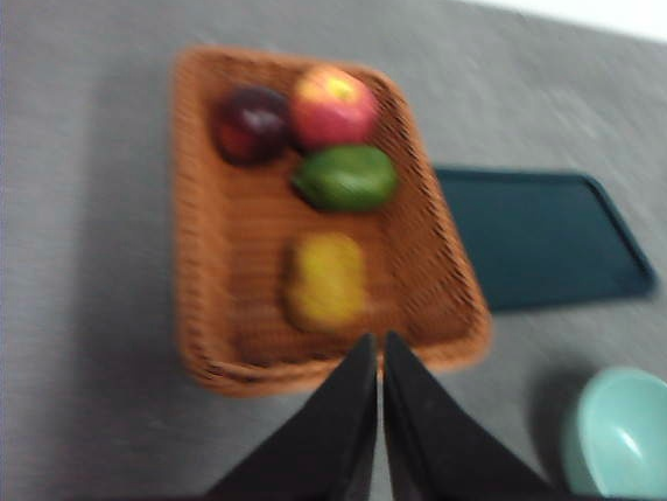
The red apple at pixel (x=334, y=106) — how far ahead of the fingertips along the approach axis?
319 mm or so.
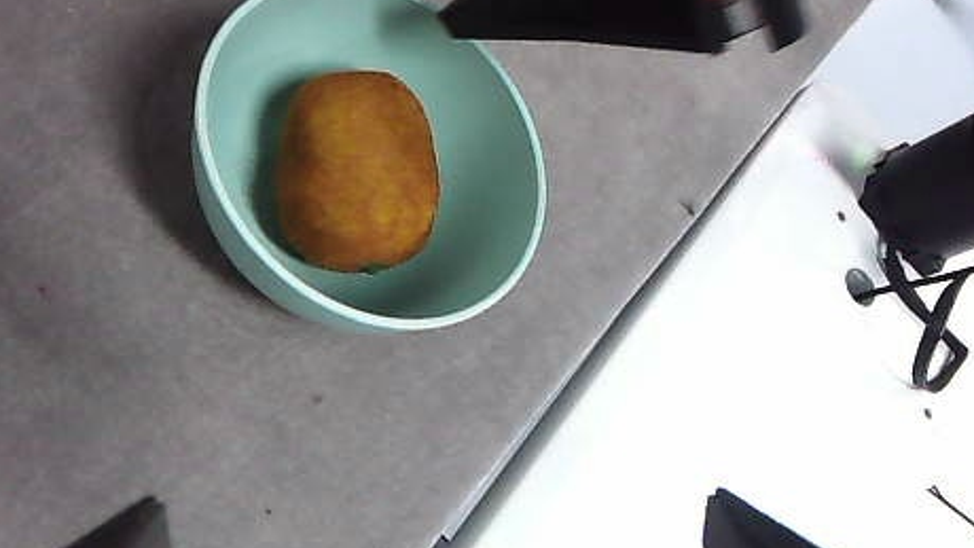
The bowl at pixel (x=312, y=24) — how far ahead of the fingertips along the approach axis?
234 mm or so.
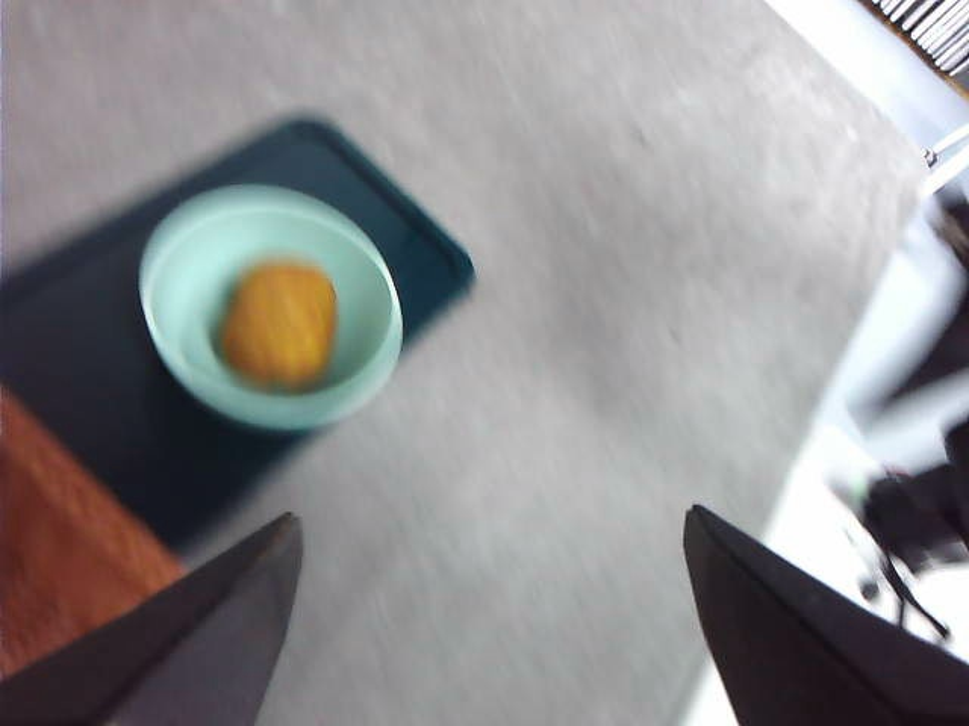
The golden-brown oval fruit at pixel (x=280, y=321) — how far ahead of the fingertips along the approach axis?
229 mm or so.
